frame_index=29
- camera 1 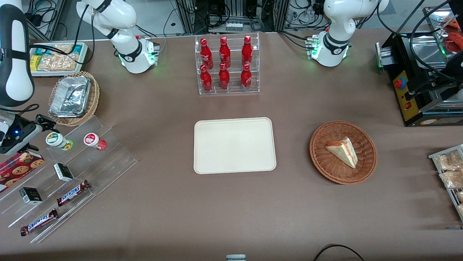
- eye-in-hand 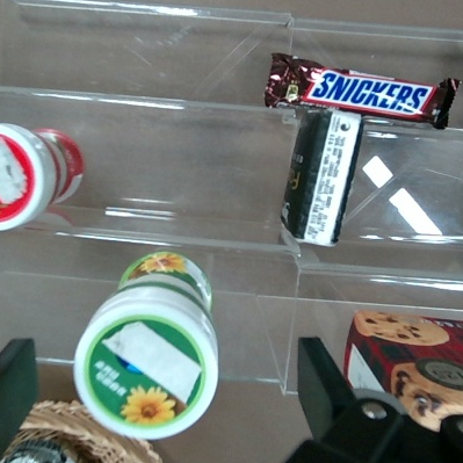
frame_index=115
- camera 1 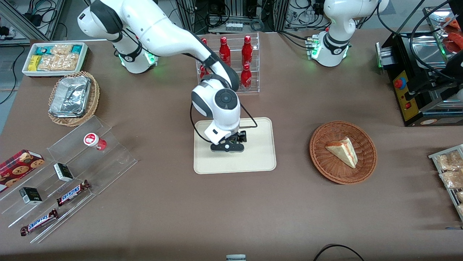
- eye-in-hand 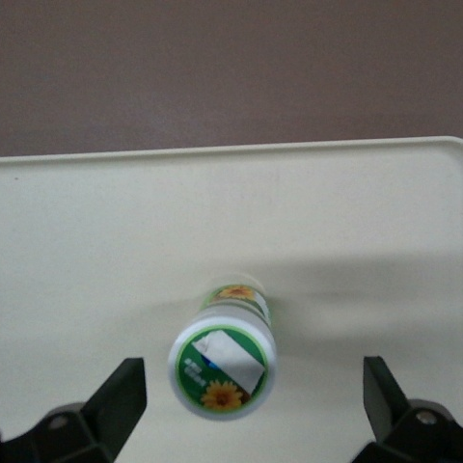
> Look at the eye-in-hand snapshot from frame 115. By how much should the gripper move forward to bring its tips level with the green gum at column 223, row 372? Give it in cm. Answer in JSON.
{"estimate_cm": 2.3}
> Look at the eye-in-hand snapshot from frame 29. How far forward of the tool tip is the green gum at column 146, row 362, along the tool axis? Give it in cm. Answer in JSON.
{"estimate_cm": 0.7}
